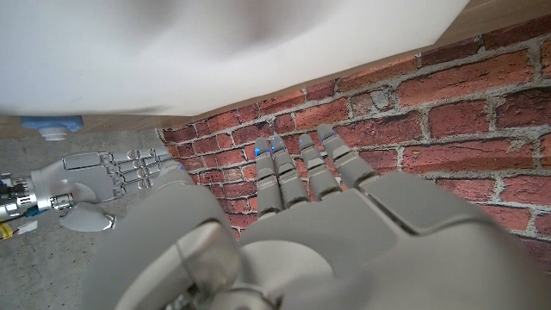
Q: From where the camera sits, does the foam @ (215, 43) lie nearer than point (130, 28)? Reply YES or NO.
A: NO
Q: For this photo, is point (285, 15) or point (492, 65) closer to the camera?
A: point (285, 15)
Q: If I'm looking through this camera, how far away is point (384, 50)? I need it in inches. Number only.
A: 12.5
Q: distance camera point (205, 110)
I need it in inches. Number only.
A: 22.4
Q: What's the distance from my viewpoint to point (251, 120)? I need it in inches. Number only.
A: 29.0
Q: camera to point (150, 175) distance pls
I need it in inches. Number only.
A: 15.7
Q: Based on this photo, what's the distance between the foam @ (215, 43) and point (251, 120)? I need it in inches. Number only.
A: 21.0
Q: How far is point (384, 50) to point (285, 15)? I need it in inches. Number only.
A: 8.9
